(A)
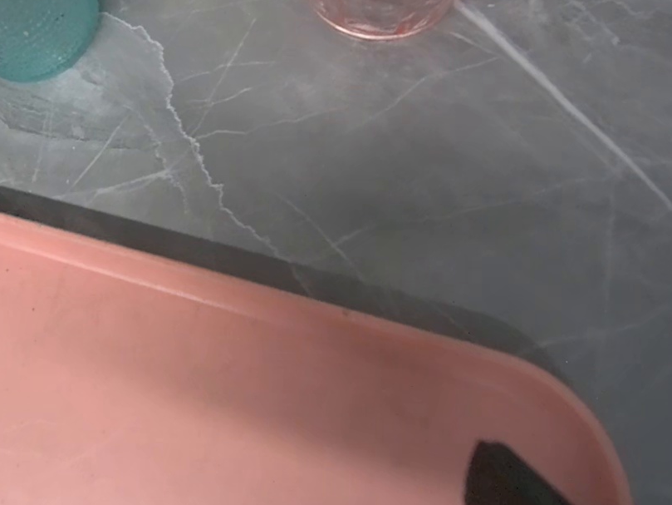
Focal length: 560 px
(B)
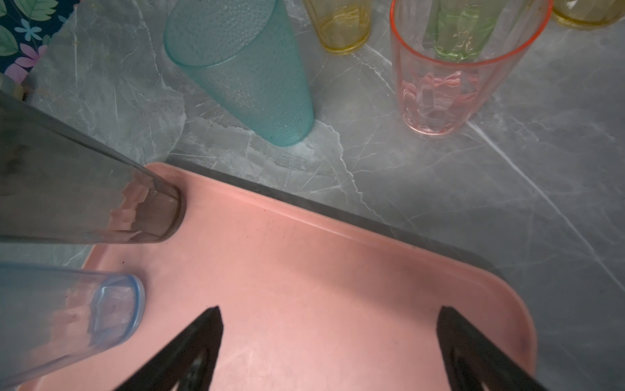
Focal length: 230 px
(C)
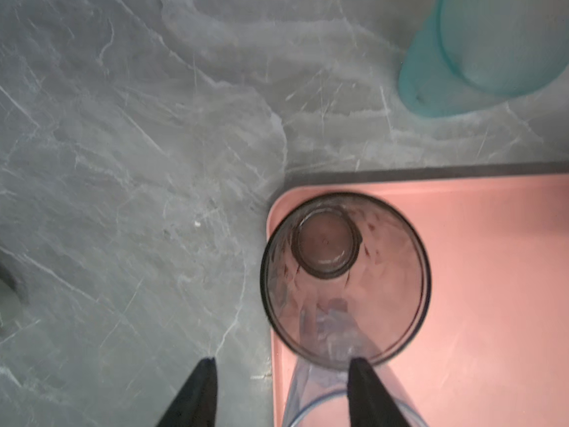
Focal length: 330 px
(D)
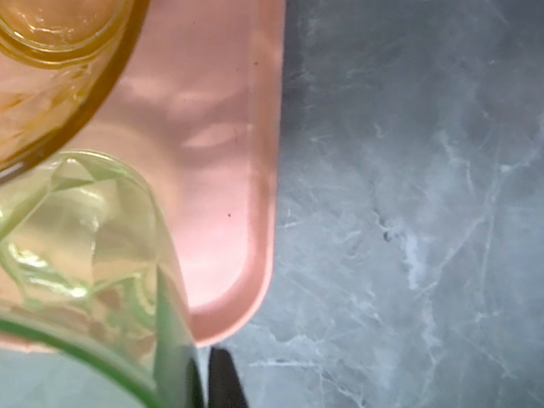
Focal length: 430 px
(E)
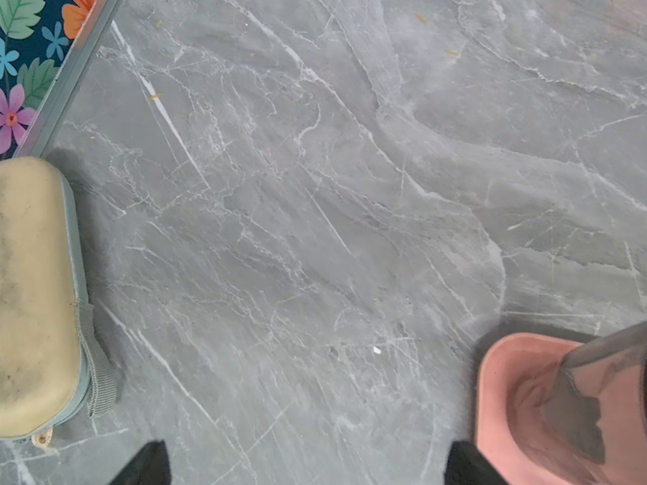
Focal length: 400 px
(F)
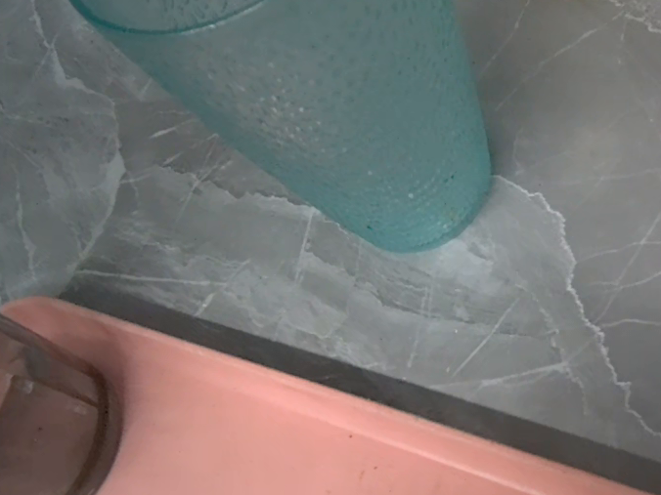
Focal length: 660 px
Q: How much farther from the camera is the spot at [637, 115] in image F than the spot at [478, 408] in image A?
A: 3.0 cm.
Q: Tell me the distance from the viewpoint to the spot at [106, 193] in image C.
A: 31.6 cm.
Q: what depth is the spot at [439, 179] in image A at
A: 20.8 cm.
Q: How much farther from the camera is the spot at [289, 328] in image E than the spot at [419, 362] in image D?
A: 7.6 cm.
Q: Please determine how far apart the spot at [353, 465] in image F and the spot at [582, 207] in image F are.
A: 11.3 cm.
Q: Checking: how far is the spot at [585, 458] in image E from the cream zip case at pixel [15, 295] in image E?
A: 32.2 cm.
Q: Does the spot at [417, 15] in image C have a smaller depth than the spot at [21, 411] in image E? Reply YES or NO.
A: NO.
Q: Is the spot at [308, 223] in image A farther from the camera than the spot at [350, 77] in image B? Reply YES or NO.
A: NO.
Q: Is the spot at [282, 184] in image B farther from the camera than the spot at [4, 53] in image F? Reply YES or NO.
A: NO.
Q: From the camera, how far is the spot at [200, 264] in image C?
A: 31.5 cm.
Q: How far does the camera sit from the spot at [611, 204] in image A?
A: 21.0 cm.
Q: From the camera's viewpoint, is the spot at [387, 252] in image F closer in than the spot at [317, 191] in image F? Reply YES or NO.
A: NO.
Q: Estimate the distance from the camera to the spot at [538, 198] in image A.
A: 20.9 cm.
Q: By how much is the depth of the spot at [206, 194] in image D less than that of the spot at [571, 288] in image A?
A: 3.8 cm.
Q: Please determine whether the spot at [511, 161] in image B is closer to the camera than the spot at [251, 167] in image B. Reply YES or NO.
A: YES.
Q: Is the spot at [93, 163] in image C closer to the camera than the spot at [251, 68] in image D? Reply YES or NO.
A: NO.
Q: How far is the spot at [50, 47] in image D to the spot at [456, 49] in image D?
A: 14.7 cm.
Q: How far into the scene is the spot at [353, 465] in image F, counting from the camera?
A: 21.8 cm.
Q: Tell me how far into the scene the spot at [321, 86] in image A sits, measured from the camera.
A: 21.1 cm.
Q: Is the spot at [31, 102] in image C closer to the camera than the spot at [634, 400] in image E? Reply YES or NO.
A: NO.
